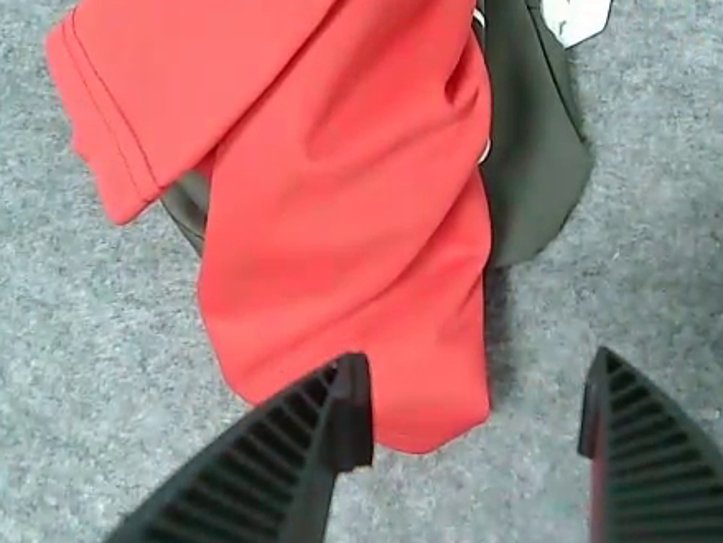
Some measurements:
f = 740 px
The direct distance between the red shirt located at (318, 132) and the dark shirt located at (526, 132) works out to 3.6 inches.
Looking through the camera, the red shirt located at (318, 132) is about 8.1 inches away.
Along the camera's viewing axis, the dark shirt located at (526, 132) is 10.3 inches out.
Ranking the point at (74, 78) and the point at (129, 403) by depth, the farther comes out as the point at (129, 403).
